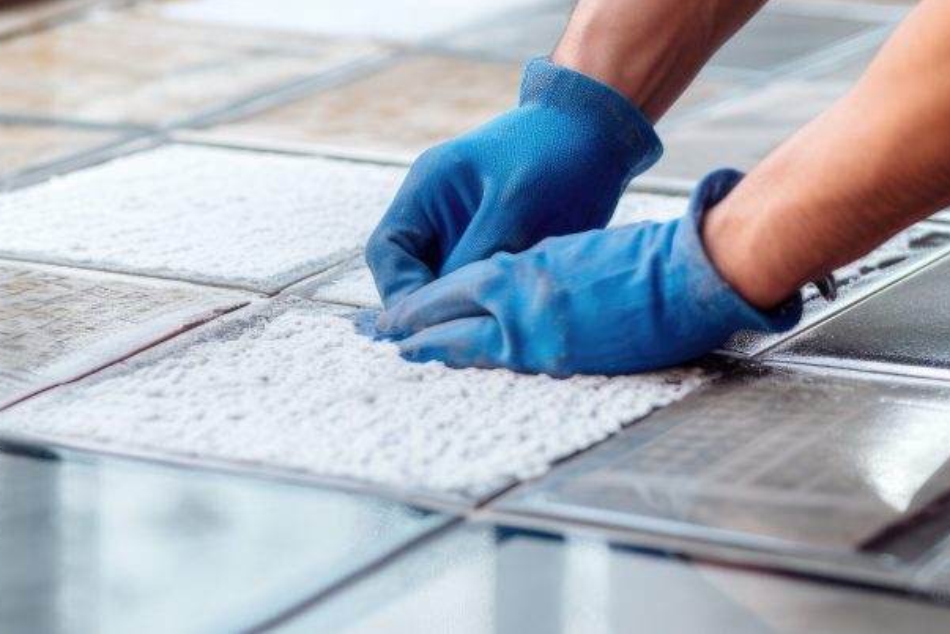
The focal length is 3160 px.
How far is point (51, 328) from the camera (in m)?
1.702
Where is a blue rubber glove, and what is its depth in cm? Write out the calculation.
Pixel: (586, 302)
Opposite edges: (375, 333), (801, 298)
Size in the image = √((801 - 375)² + (333 - 298)²) = 427 px
Real size ≈ 21.9 cm
Distance from the camera = focal length · real size / size in the image = 3160 · 21.9 / 427 = 162.1 cm
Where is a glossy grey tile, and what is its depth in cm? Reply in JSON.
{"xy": [865, 279], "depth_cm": 178.9}
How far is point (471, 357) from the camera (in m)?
1.628
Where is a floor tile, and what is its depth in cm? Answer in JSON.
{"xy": [341, 407], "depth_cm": 157.4}
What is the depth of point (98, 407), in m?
1.573
